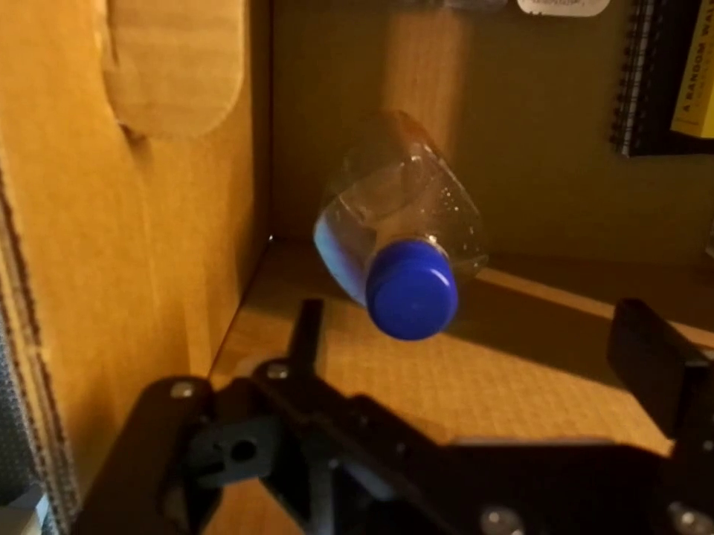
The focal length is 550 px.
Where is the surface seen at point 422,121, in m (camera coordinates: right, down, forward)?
(0.039, -0.087, 0.324)

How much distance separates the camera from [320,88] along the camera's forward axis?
1.038 ft

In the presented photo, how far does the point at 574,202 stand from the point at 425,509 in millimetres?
308

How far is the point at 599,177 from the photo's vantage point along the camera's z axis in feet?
1.097

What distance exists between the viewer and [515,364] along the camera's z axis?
9.50 inches

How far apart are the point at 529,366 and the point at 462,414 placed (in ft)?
0.166

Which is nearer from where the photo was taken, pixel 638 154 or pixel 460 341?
pixel 460 341

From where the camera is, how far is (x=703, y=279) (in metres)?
0.340

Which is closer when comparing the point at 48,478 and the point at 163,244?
the point at 48,478

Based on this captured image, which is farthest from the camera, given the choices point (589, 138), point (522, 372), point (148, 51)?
point (589, 138)

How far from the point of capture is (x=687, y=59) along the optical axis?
296mm

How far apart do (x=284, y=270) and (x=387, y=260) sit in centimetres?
14.8

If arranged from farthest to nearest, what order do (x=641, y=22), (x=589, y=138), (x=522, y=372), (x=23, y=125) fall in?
(x=589, y=138) → (x=641, y=22) → (x=522, y=372) → (x=23, y=125)

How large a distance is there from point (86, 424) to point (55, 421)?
1.1 centimetres

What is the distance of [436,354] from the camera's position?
24.5cm

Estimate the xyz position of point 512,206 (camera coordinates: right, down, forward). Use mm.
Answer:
(99, -38, 344)

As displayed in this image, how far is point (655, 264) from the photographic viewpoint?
356 millimetres

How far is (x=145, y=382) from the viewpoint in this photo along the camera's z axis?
14.8cm

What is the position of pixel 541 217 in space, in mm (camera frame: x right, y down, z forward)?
(118, -32, 346)

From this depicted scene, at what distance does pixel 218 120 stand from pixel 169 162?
36 millimetres

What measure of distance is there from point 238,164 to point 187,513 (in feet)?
0.601

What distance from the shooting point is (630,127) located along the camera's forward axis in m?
0.317
